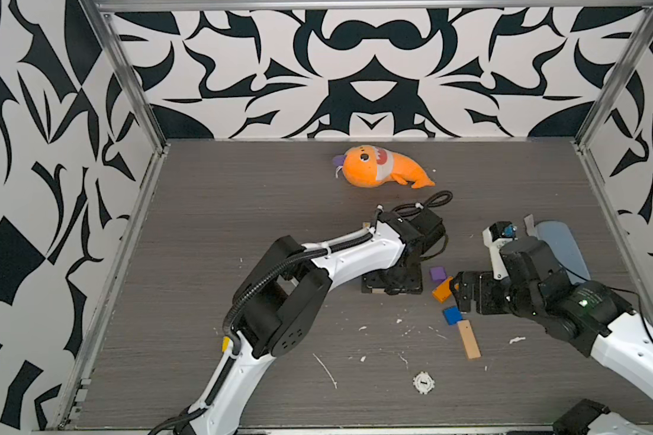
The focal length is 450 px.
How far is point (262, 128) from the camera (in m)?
1.258
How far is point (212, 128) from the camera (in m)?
1.247
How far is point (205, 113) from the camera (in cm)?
121.0
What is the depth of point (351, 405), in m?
0.809
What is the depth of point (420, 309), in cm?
93.0
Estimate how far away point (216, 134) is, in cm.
127.9
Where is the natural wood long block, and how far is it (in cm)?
(469, 337), 88.3 cm
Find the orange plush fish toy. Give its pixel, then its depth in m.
(361, 166), 1.066 m
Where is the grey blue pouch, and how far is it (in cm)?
(558, 237), 101.4 cm
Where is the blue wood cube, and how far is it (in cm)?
(453, 316), 90.3 cm
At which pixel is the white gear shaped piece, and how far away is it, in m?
(423, 382), 0.833 m
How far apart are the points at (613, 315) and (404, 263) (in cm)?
30.1
